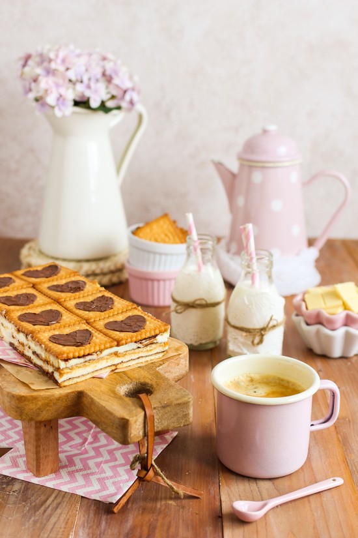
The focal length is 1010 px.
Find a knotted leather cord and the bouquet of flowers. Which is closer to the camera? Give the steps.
Knotted leather cord: at (148, 462), depth ≈ 91.5 cm
Bouquet of flowers: at (76, 80), depth ≈ 126.9 cm
Comparison: 91.5 < 126.9
Answer: knotted leather cord
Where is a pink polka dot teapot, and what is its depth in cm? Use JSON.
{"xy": [272, 194], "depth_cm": 132.9}
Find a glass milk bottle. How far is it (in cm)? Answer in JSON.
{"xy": [198, 298], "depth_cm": 114.9}
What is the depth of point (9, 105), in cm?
152.3
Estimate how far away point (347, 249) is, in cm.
154.4
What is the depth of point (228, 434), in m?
0.94
